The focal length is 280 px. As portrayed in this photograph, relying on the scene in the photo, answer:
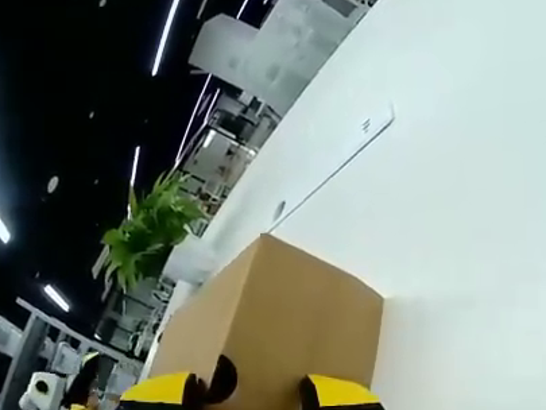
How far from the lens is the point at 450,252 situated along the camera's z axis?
5.47 inches

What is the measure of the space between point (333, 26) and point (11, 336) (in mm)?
2934

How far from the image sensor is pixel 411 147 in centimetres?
22.3

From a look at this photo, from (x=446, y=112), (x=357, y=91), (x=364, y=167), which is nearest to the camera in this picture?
(x=446, y=112)

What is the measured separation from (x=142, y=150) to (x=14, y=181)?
109.17 inches

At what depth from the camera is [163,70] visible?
4.20 meters

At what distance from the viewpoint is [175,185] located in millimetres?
781

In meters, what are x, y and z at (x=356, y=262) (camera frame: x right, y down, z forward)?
(0.068, 0.044, 0.219)

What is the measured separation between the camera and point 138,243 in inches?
27.93

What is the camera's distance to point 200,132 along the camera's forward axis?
542.9 centimetres

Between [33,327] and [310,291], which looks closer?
[310,291]

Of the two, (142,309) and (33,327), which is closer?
(33,327)

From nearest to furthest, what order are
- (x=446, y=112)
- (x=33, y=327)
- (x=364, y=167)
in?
(x=446, y=112), (x=364, y=167), (x=33, y=327)

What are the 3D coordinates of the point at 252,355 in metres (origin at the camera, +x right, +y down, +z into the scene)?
(-0.007, 0.059, 0.100)

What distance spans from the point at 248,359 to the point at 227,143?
5.75 metres

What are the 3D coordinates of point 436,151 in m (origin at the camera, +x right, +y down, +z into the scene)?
(0.126, -0.045, 0.191)

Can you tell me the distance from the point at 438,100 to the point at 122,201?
16.975ft

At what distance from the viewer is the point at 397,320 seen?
149mm

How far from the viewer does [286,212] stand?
445 millimetres

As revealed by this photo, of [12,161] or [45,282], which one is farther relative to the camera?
[45,282]

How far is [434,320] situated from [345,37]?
2.823 feet

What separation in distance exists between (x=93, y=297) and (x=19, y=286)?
1930 mm

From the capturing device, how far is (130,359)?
69.56 inches
